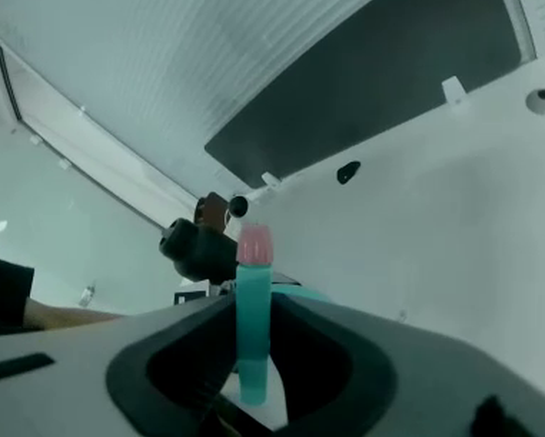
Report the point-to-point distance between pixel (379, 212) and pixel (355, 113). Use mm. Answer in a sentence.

The distance separating pixel (379, 212) and pixel (355, 113) is roughly 221 mm.

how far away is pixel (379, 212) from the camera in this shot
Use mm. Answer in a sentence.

The estimated depth of pixel (379, 212) from the camera is 362 mm.

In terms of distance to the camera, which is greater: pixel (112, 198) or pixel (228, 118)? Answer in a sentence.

Measured from the camera, the farther of pixel (112, 198) and pixel (228, 118) is pixel (112, 198).

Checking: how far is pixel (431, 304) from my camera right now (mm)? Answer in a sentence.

From the viewpoint of this photo, pixel (431, 304) is 236 mm away.

